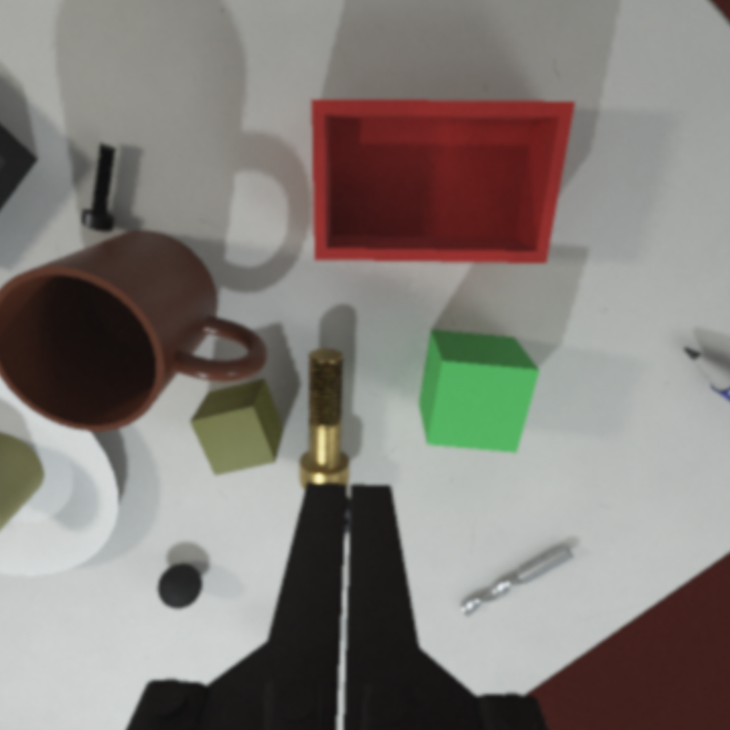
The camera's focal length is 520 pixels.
### right of the claw: the block seen at (238, 426)? (yes/no)
No

### teleop check: sideways distance from claw to the bolt seen at (325, 420) in meters?
0.017 metres to the left

### gripper pushed 0.4 metres where it points... still short of the block seen at (238, 426)? (yes/no)
No

### how far forward along the gripper's pointing direction is the bolt seen at (325, 420) relative to the finger tips
I need it in meters.
0.174 metres

